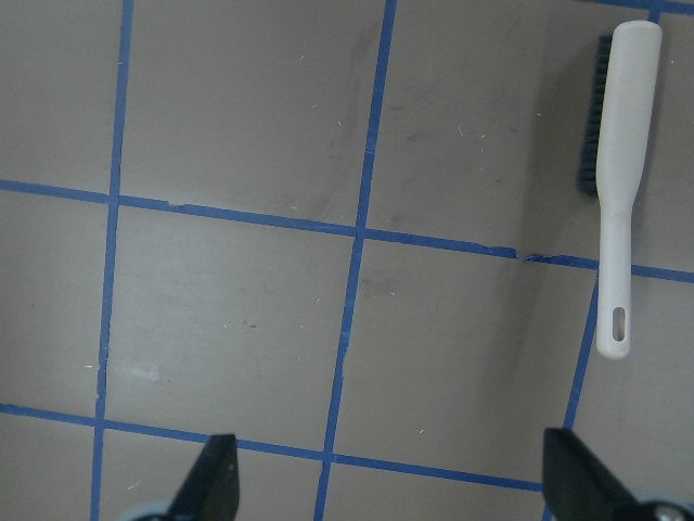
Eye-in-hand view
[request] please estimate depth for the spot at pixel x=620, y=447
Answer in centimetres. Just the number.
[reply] 51.5
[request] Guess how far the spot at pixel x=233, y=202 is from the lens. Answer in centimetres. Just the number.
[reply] 49.0
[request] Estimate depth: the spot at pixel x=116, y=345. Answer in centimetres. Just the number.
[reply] 51.9
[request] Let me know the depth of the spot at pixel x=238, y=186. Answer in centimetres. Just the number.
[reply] 48.7
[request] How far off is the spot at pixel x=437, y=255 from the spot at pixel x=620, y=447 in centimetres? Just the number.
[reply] 27.7
